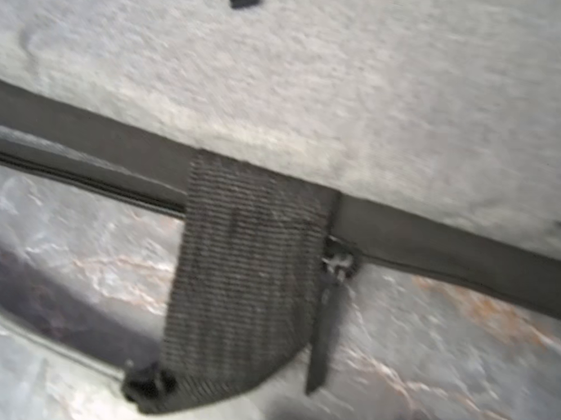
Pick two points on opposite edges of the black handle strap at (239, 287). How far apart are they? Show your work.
Actual span ≈ 6.1 cm
Edges: (203, 405), (275, 174)
Span in pixels = sqrt((275 - 203)^2 + (405 - 174)^2) = 242 px
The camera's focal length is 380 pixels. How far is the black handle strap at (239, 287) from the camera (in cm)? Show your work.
Depth = focal length * actual span / span in pixels = 380 * 6.1 / 242 = 9.6 cm
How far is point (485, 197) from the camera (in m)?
0.095
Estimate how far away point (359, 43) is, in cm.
9.5
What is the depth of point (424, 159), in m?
0.094
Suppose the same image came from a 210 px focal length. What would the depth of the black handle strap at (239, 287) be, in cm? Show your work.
Depth = focal length * actual span / span in pixels = 210 * 6.1 / 242 = 5.3 cm
